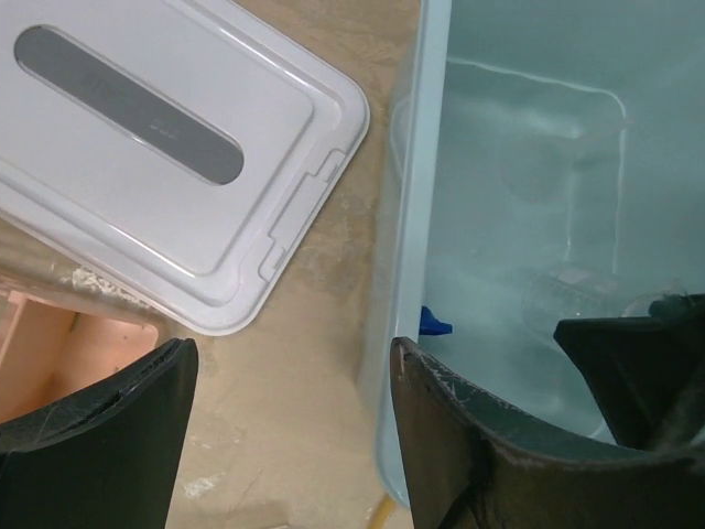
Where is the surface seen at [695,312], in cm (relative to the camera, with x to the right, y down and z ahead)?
(12.1, 1.7, 17.6)

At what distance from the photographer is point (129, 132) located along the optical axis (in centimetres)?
31.0

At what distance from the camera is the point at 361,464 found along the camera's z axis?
34.6 cm

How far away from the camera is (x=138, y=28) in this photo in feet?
1.042

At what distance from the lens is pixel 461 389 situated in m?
0.101

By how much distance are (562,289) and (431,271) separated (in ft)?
0.365

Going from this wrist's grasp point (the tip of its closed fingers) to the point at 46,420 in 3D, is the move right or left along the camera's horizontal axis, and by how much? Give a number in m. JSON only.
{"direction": "left", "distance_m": 0.034}

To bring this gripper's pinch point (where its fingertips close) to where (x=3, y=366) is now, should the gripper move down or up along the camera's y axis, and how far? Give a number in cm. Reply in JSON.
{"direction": "down", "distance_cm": 2.4}

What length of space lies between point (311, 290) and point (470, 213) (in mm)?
139

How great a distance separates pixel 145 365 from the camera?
110 millimetres

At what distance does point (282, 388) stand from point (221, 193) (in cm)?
14.4

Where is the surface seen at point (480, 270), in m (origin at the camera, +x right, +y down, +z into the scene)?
(0.098, 0.005, 0.375)

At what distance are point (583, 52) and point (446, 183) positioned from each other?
4.81 inches

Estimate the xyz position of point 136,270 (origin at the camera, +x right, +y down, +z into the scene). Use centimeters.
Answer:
(-14.5, 0.4, 30.6)

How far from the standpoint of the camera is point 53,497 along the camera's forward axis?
2.50 inches

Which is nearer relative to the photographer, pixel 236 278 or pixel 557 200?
pixel 236 278

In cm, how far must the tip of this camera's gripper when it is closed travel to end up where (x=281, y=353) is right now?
19.7

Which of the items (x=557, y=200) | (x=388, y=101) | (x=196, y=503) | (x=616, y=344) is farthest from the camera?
(x=557, y=200)

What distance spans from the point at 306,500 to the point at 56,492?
30.3 centimetres

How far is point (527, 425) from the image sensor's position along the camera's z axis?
8.2 cm

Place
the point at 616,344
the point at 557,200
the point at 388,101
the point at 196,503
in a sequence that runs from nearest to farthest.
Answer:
the point at 616,344 → the point at 196,503 → the point at 388,101 → the point at 557,200

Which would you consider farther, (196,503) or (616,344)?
(196,503)

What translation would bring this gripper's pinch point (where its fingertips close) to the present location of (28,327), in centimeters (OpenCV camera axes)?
(-15.2, 0.7, 8.8)

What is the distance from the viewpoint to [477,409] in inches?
3.54

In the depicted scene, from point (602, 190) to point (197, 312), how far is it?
318 mm

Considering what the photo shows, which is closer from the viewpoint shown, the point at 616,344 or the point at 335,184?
the point at 616,344

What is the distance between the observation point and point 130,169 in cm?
30.8
